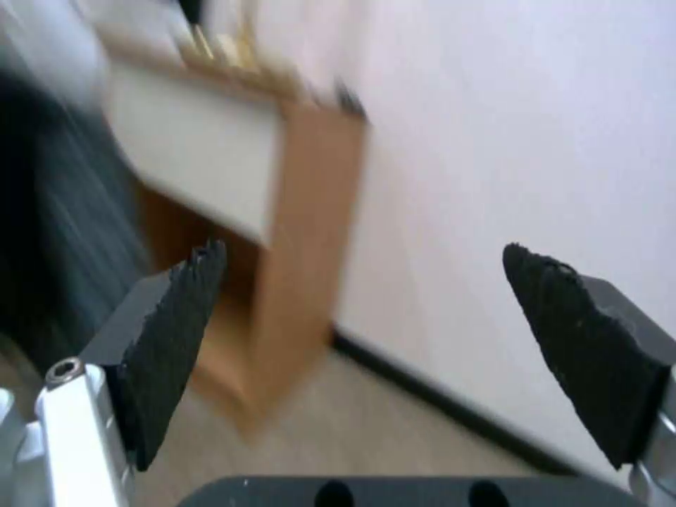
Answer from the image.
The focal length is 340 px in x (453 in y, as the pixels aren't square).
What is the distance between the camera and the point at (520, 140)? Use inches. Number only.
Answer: 25.3
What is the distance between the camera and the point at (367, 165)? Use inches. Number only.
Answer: 30.2
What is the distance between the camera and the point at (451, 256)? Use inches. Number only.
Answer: 28.4
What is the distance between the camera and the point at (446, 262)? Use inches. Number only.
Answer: 28.6
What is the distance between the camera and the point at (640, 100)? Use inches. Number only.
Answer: 22.2
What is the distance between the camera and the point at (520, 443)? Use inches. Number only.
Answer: 27.9
